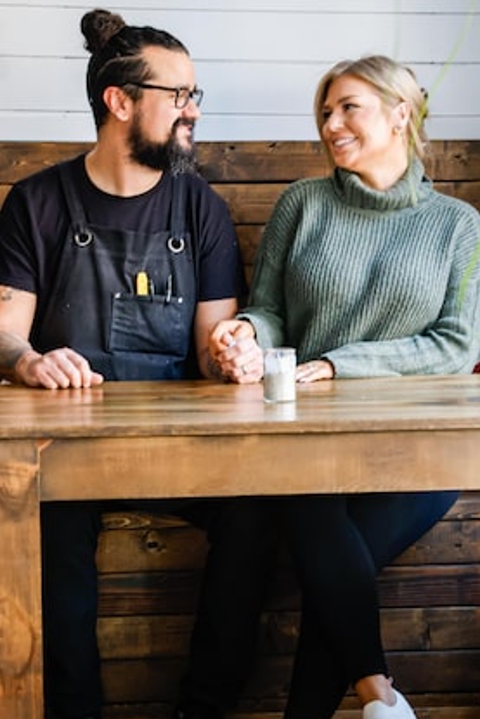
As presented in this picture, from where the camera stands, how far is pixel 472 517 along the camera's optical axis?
3.25 m

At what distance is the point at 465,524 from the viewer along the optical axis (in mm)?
3250

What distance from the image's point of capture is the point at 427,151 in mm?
3647

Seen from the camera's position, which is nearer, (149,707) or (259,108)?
(149,707)

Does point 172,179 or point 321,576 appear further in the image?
point 172,179

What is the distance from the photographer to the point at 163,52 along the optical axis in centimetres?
330

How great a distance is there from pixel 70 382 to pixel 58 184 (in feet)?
1.88

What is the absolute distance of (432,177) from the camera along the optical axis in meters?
3.80

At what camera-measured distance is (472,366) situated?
125 inches

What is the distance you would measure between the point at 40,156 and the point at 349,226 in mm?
836

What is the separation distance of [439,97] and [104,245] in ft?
3.46

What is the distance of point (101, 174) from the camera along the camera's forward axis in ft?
10.8

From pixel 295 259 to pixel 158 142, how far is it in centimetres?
36

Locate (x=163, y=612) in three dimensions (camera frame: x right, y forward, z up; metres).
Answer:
(-0.15, 3.18, -0.51)

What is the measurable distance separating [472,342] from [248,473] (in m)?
0.82

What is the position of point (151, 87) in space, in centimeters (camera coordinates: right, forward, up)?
(-18, 329, 55)

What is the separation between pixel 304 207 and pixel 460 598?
866 millimetres

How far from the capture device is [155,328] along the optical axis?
3283mm

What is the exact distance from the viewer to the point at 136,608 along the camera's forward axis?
3.17 meters

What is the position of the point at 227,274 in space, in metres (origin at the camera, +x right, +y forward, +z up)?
(-0.03, 3.38, 0.18)

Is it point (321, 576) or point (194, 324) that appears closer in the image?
point (321, 576)
